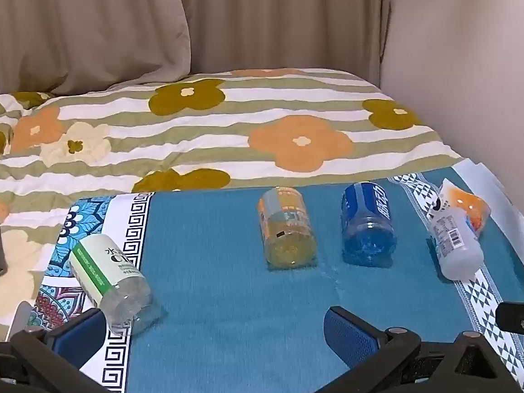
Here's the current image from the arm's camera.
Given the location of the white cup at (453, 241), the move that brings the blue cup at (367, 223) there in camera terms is 11.2cm to the right, 2.0cm down and 1.9cm back.
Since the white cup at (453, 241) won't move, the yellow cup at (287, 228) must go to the right in the image to meet it.
